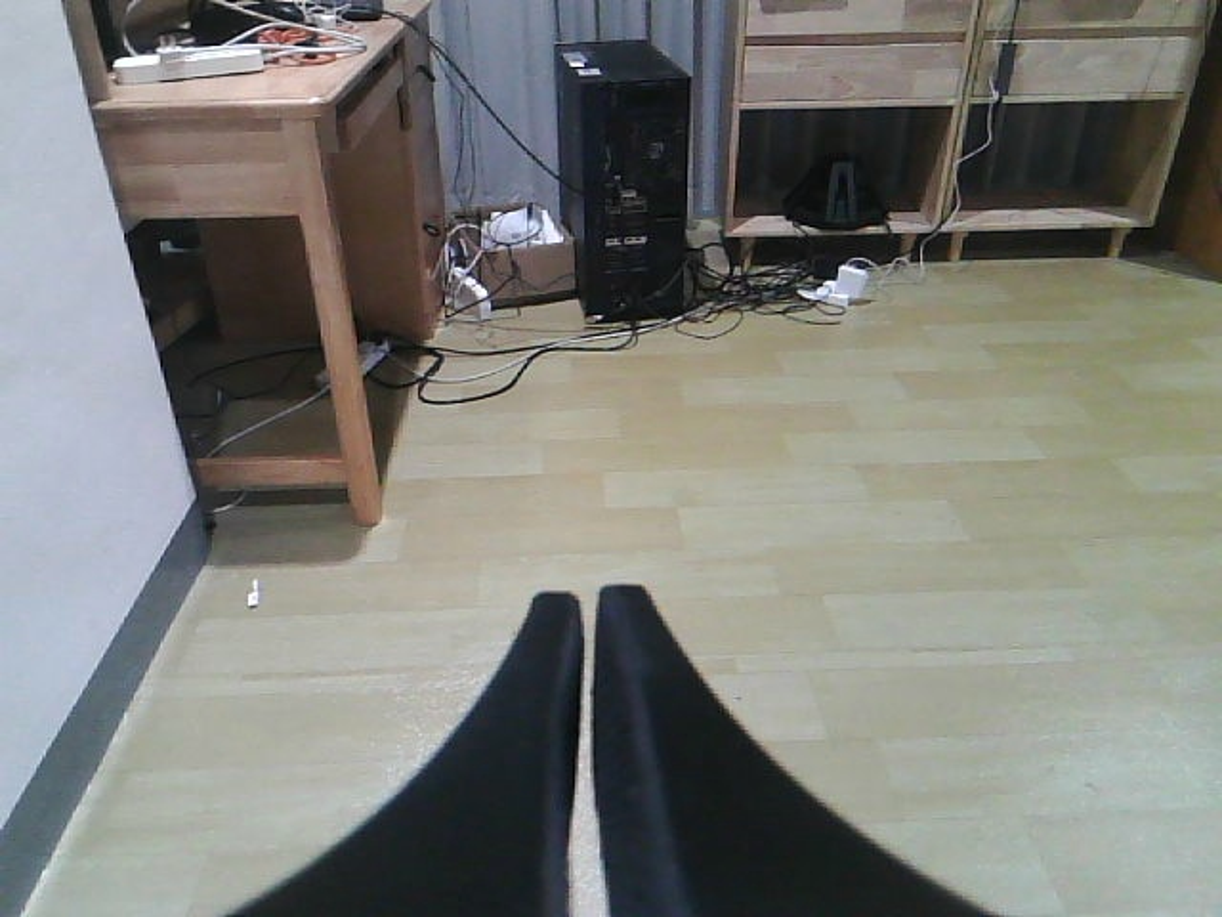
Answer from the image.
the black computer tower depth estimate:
2.13 meters
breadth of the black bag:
0.24 meters
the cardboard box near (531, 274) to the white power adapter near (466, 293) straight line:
0.18 meters
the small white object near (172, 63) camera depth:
1.43 meters
